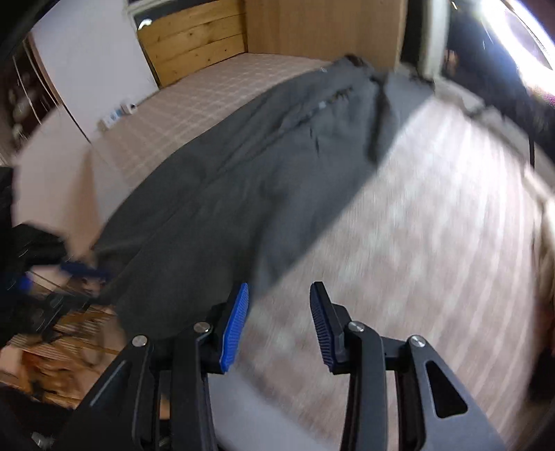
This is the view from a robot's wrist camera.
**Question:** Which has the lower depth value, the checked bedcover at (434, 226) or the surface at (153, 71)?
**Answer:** The checked bedcover at (434, 226), I think.

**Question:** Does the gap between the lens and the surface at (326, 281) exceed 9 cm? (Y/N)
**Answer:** Y.

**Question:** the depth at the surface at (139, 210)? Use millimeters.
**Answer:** 218 mm, roughly.

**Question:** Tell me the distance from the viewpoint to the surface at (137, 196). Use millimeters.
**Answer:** About 231 mm from the camera.

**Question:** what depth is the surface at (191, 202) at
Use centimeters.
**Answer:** It's roughly 21.1 cm from the lens.

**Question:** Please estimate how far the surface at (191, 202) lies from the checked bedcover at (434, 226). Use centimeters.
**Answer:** Somewhere around 24.4 cm.

